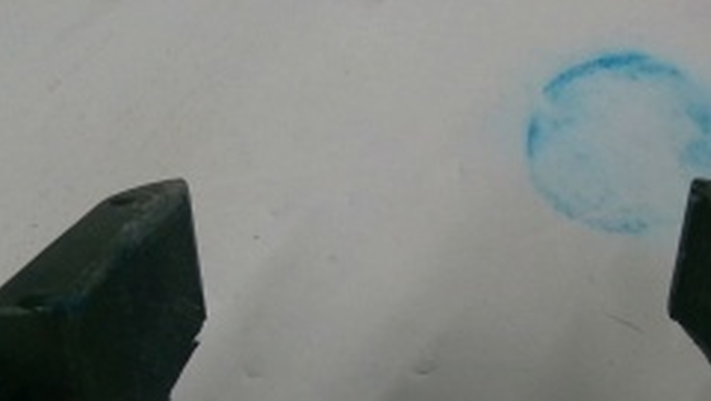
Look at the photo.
What's the z-distance of the point at (272, 263) from the camera? Roughly is fine. Use a full sentence.
The distance from the camera to the point at (272, 263) is 147 mm.
Depth estimate for the point at (485, 322), please. Roughly is fine. Use a full sentence.
The point at (485, 322) has a depth from the camera of 125 mm.
Is it the point at (709, 4) or the point at (169, 293) that's farther from the camera? Use a full sentence.
Of the point at (709, 4) and the point at (169, 293), the one farther from the camera is the point at (709, 4).
The point at (299, 228): less than 400 mm from camera?
Yes.
the depth at the point at (331, 213)? Roughly is fine. Use a full sentence.
Looking through the camera, the point at (331, 213) is about 150 mm away.
So how far away from us is the point at (491, 33) in this picture? Roughly is fine. Use a full sentence.
From where the picture was taken, the point at (491, 33) is about 168 mm away.
